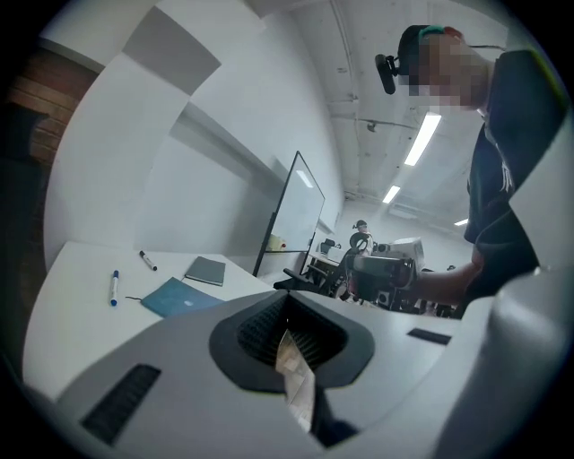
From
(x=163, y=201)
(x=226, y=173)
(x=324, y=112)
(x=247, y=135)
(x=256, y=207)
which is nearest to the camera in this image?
(x=163, y=201)

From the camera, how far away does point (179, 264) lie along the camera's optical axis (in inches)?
19.43

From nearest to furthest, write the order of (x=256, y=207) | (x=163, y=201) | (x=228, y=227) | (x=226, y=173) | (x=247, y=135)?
1. (x=163, y=201)
2. (x=247, y=135)
3. (x=226, y=173)
4. (x=228, y=227)
5. (x=256, y=207)

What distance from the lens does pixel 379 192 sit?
3.687 metres

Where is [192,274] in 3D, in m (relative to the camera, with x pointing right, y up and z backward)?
(-0.368, -0.190, -0.458)

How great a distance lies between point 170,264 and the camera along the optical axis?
1.498ft

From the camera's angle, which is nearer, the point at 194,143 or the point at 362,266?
the point at 362,266

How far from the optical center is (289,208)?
1.147 meters

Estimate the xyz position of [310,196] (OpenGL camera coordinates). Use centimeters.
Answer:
(28.9, 34.6, -150.7)

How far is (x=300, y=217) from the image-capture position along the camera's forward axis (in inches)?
54.95

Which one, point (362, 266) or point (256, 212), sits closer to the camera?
point (362, 266)

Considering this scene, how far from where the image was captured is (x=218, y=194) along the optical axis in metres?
0.875

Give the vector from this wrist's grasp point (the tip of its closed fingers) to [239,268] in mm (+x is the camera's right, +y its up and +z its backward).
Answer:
(-263, -175, -594)

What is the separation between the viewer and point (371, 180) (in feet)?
10.895

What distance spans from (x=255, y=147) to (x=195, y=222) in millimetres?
640

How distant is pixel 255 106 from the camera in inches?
27.39

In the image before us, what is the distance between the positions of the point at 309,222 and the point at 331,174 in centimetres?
143.4

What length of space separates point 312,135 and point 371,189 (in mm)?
3295

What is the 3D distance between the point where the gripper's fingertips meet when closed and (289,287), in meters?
1.176

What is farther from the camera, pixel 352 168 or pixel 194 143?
pixel 352 168

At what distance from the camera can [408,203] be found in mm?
3344

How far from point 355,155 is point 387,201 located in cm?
177.4

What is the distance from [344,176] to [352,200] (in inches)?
57.85

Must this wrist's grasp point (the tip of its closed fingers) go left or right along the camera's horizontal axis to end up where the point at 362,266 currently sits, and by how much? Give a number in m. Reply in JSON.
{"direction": "right", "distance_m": 0.113}

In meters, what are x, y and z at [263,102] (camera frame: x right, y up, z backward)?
(-0.153, 0.862, -0.732)

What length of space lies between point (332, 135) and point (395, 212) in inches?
138.52

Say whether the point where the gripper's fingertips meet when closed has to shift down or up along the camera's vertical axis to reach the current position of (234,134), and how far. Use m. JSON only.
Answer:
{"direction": "up", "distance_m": 0.594}
